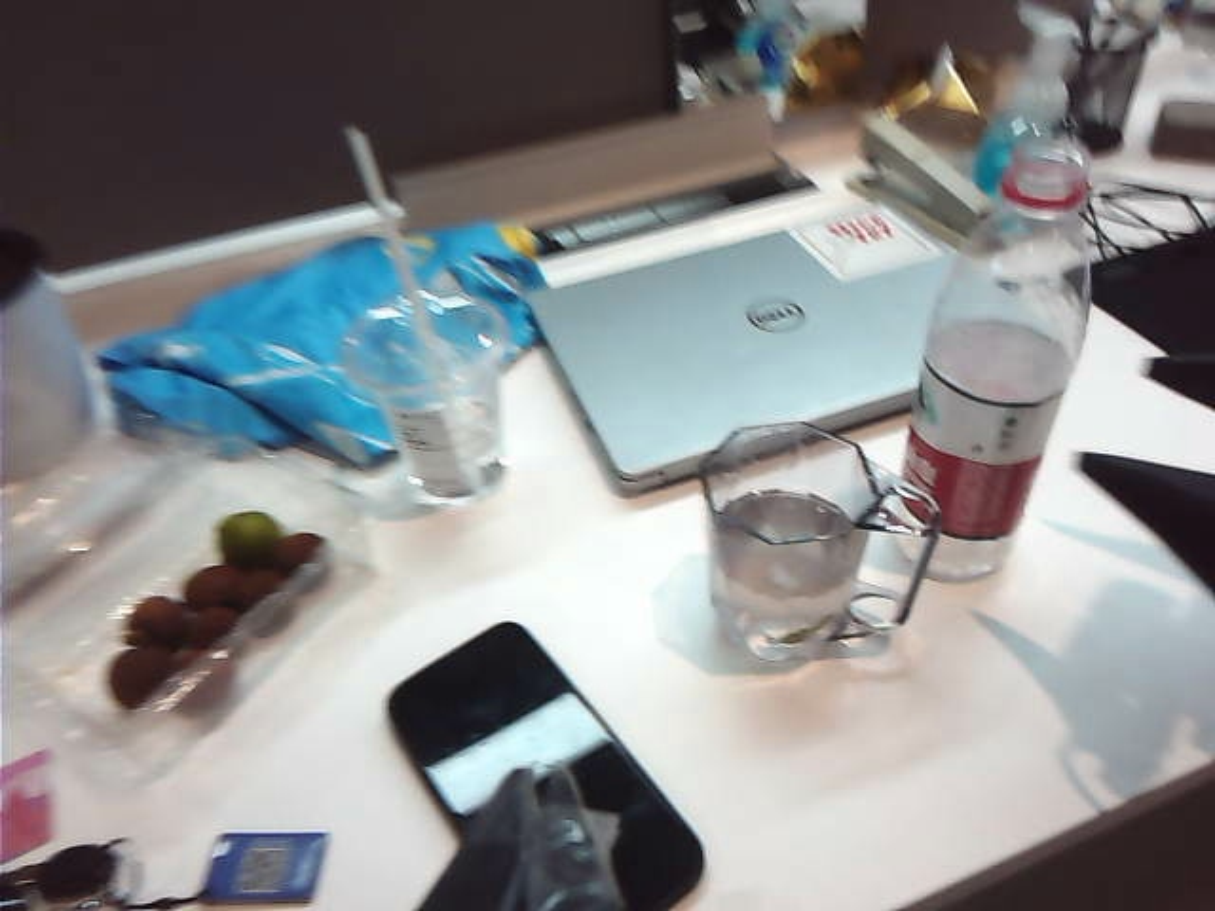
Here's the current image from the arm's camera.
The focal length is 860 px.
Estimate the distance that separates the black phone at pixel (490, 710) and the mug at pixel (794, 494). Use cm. It's about 18.3 cm.
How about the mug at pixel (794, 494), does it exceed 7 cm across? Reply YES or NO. YES
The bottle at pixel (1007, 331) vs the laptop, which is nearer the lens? The bottle, it seems.
